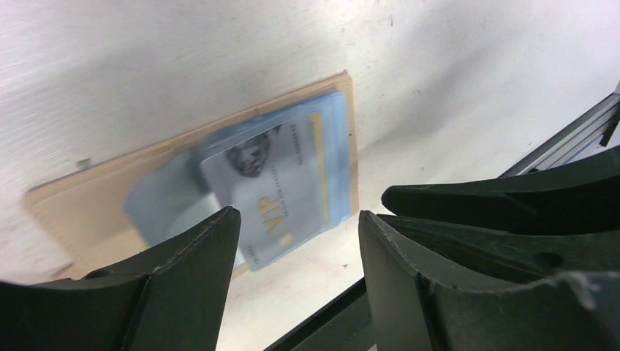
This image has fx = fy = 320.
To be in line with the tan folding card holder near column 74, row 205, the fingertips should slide 0.095 m left.
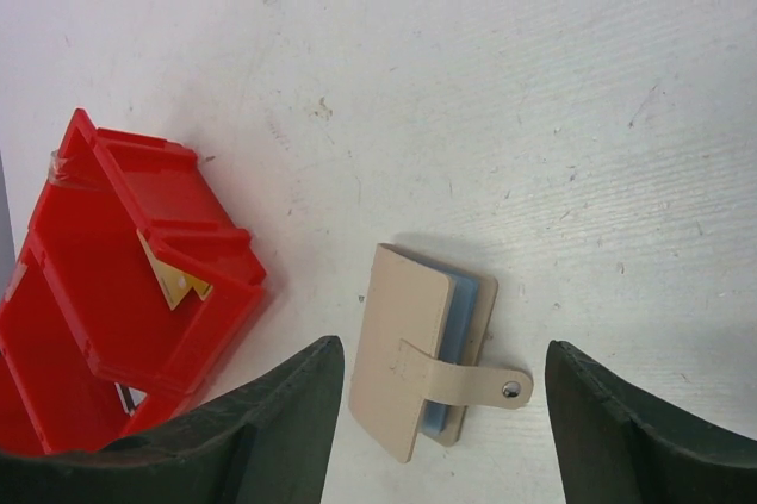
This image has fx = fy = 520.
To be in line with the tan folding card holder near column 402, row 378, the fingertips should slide 0.024 m left.
